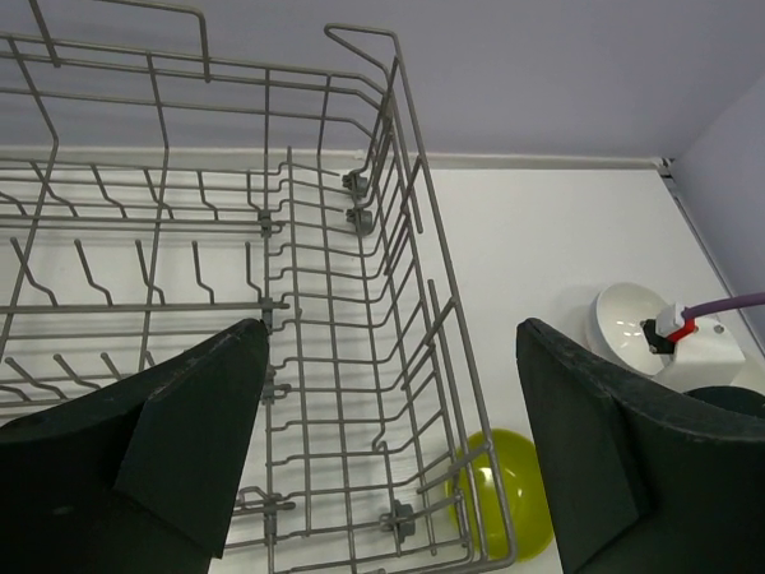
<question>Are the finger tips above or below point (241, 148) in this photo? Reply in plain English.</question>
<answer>The finger tips appear below point (241, 148) in the photo.</answer>
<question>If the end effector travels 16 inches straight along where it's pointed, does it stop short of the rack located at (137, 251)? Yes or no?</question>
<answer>no</answer>
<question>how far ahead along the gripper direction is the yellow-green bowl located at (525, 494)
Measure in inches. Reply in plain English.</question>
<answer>Moving straight along its axis, the tool tip reaches the level of the yellow-green bowl located at (525, 494) after 2.2 inches.</answer>
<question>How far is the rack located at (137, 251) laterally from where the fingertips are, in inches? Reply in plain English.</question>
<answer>The lateral move that lines the hand up with the rack located at (137, 251) is 10.5 inches left.</answer>
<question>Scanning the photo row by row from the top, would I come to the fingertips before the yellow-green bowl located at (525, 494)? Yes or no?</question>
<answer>Yes.</answer>
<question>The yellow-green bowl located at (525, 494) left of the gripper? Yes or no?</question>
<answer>no</answer>
